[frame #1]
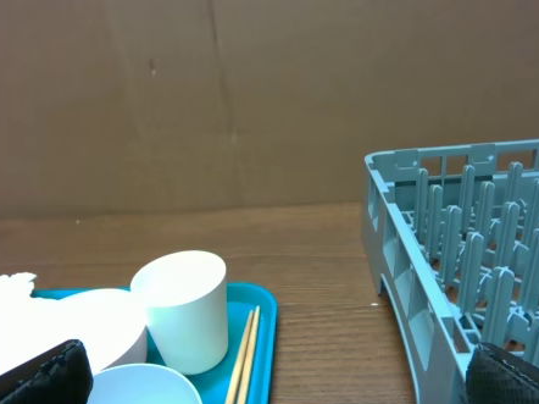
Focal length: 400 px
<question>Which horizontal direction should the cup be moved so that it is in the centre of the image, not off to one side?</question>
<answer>right</answer>
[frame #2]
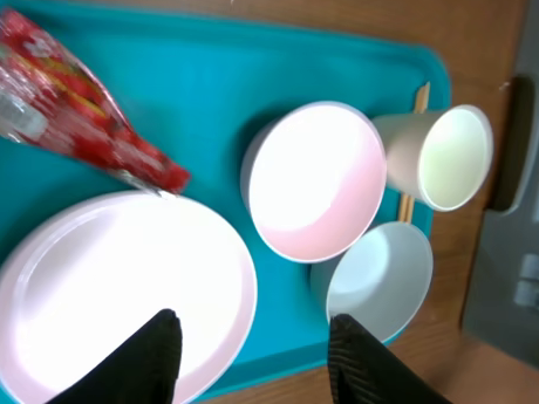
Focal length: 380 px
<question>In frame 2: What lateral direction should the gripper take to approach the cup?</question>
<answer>right</answer>
